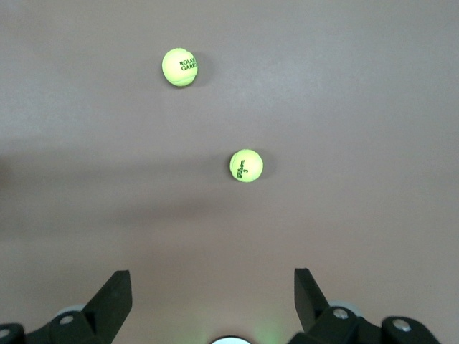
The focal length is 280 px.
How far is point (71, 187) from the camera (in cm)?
62.7
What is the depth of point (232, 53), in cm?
56.8
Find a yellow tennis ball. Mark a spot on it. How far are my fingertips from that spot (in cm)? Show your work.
Where the fingertips would meet: at (212, 274), depth ≈ 16.4 cm
Yellow tennis ball: at (179, 61), depth ≈ 51.6 cm
Ahead = object depth - fingertip depth = 51.6 - 16.4 = 35.2 cm
Right of the fingertips ≈ -8.5 cm
Down from the fingertips ≈ -26.9 cm
Total distance = √(ahead² + right² + down²) = √(35.2² + (-8.5)² + (-26.9)²) = 45.1 cm
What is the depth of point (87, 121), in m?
0.597
